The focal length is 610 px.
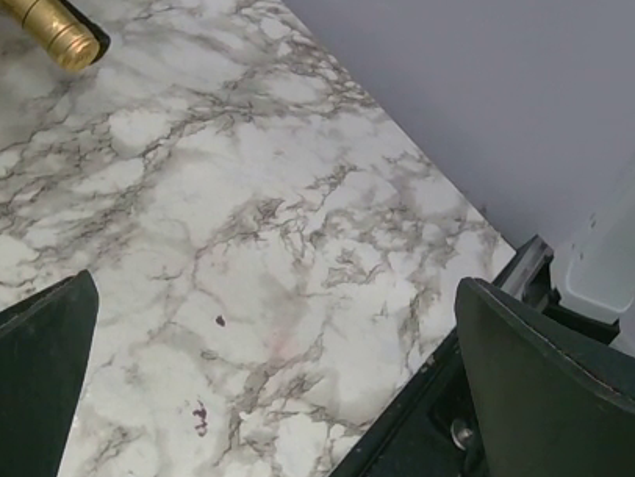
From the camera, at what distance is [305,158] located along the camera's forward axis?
67.5 cm

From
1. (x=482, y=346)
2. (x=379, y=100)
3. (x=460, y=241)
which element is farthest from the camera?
(x=379, y=100)

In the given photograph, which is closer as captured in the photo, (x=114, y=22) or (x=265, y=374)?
(x=265, y=374)

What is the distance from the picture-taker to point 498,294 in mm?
129

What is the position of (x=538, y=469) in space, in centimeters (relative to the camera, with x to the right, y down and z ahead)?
(3.6, 3.8, 10.2)

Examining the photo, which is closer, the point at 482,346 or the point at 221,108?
the point at 482,346

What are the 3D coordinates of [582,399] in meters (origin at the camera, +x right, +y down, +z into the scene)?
(0.036, 0.022, 0.085)

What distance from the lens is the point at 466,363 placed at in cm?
14.4

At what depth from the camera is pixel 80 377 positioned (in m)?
0.139

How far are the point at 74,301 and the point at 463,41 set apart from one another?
0.762 metres

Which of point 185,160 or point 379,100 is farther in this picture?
point 379,100

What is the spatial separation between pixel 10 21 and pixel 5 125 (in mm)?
135

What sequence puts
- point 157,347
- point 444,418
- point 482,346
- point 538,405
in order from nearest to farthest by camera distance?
1. point 538,405
2. point 482,346
3. point 157,347
4. point 444,418

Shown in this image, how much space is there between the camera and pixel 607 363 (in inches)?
3.66

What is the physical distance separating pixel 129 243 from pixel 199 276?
6.2 cm

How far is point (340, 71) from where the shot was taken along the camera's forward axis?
2.774 ft

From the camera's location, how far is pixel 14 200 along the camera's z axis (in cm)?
44.1

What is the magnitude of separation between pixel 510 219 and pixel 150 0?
550 millimetres

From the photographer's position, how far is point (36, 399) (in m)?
0.116

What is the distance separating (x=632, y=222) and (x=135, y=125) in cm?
42.1

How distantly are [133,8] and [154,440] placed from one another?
0.478 m

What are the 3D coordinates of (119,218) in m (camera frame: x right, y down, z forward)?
(-0.158, -0.016, 0.485)

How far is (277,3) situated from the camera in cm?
86.5
